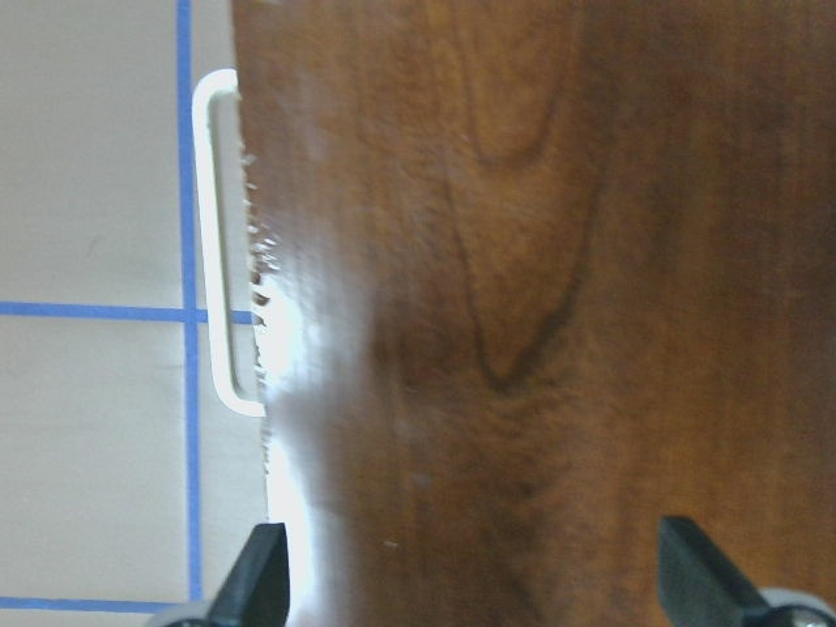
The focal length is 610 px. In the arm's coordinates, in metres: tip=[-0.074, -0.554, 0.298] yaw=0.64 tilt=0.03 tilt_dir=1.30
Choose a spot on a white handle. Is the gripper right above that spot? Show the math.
White handle: pixel (218, 84)
Going straight down, the gripper lands at: (446, 430)
Error right in the picture ≈ -0.102 m
Error up in the picture ≈ 0.158 m
Picture right, in the arm's axes = (cos(yaw), sin(yaw)) = (cos(0.64), sin(0.64)) = (0.802, 0.597)
Picture up, in the arm's axes = (-sin(yaw), cos(yaw)) = (-0.597, 0.802)
Move = error right × picture right + error up × picture up = -0.102 × (0.802, 0.597) + 0.158 × (-0.597, 0.802) = (-0.176, 0.066) m
New position = tip + move = (-0.074, -0.554) + (-0.176, 0.066) = (-0.250, -0.488) m
Distance to move = √((-0.176)² + 0.066²) = 0.188 m
Lined up (within 0.02 m)? 0.188 ≥ 0.02, so no
